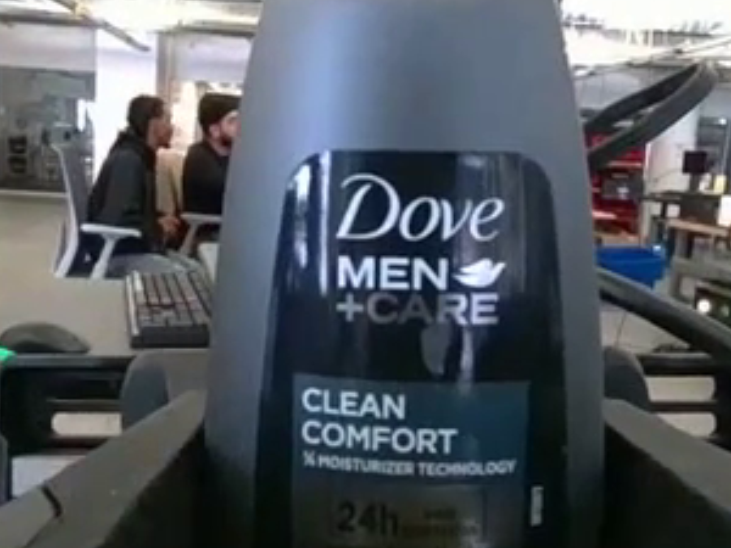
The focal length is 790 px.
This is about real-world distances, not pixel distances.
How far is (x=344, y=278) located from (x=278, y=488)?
0.93 inches

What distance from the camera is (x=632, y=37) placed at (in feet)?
17.564

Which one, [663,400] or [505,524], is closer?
[505,524]

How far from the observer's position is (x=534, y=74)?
0.084 meters

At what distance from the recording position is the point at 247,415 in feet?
0.283

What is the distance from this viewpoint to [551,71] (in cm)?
8.6

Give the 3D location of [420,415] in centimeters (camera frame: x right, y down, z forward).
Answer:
(0.5, 1.4, 8.1)

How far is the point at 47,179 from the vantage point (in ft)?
17.265

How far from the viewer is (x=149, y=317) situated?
1.114m

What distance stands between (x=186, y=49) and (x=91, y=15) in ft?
2.144

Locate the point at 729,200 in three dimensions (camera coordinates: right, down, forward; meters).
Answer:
(2.308, -0.464, 5.171)

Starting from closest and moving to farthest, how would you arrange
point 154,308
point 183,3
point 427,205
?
point 427,205, point 154,308, point 183,3

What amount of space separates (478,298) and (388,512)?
0.078 ft

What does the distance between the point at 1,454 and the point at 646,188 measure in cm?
593.6

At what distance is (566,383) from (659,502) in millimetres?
15

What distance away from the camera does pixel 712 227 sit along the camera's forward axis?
506.3 centimetres

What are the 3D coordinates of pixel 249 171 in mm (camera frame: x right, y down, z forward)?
(-13, -11, 87)

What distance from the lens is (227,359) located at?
0.089 metres

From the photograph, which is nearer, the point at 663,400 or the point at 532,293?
the point at 532,293

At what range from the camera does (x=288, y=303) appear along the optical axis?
0.273 feet

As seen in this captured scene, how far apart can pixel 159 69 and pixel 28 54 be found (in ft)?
2.857

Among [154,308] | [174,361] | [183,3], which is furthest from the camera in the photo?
[183,3]

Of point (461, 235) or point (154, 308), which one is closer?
point (461, 235)
